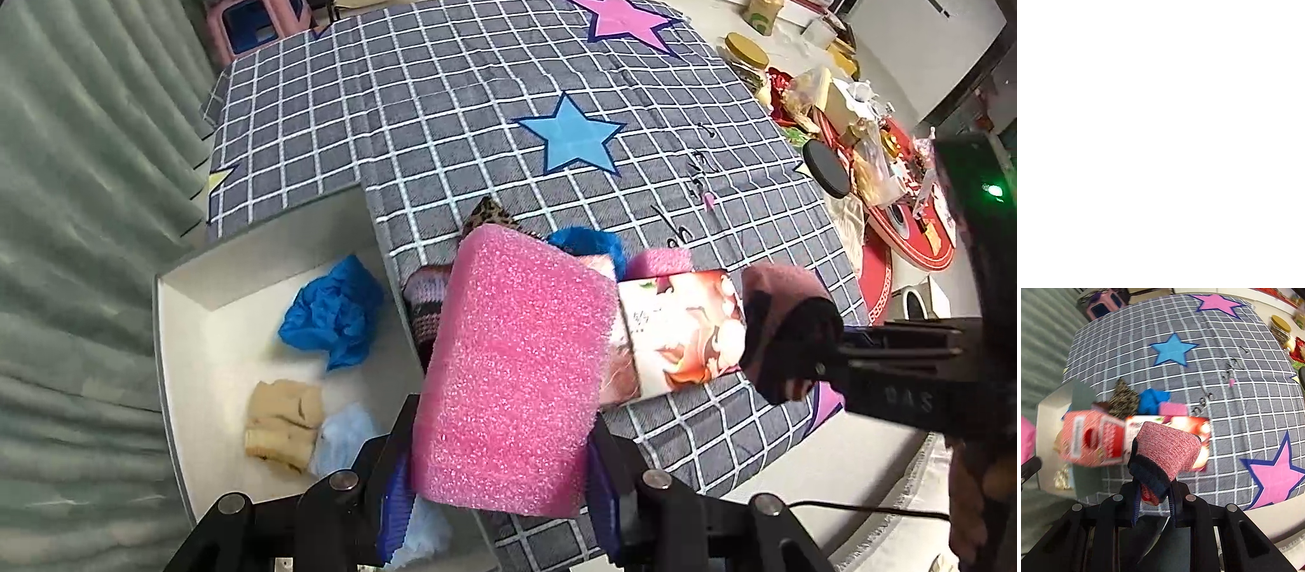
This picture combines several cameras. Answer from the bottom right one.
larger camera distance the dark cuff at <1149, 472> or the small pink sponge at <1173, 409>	small pink sponge
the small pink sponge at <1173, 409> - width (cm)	2.3
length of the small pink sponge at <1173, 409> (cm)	5.1
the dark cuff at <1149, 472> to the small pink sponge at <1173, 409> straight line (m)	0.155
